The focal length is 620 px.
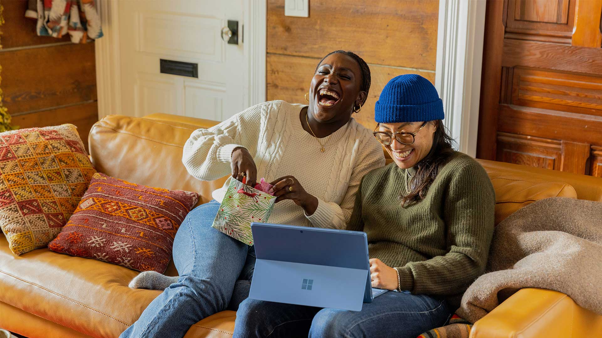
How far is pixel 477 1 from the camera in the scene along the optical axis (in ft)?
9.04

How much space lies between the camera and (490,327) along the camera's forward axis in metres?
1.29

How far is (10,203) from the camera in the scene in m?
2.18

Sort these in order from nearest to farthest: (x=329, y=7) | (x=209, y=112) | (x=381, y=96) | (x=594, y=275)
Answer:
(x=594, y=275), (x=381, y=96), (x=329, y=7), (x=209, y=112)

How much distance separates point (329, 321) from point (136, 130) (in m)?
1.36

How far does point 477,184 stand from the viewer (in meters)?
1.64

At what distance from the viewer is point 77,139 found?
8.11 feet

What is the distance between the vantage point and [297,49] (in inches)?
131

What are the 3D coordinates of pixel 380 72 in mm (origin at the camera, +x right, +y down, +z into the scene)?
(398, -485, 3107)

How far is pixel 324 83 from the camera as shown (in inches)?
77.8

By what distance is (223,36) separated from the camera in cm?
358

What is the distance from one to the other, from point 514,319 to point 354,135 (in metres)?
0.89

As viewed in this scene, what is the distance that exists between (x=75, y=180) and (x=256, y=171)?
0.85m

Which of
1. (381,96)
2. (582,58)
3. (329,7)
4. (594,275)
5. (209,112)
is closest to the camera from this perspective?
(594,275)

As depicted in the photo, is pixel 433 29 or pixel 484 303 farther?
pixel 433 29

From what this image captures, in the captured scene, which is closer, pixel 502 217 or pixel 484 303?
pixel 484 303

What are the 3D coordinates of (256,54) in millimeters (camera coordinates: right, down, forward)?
(-251, -639, 3469)

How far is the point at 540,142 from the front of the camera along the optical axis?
9.20 feet

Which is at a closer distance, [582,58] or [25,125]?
[582,58]

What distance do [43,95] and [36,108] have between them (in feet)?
0.31

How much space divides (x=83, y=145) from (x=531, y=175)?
169cm

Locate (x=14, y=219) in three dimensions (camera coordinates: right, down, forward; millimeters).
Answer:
(-994, 177, 2160)

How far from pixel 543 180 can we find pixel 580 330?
0.52 m
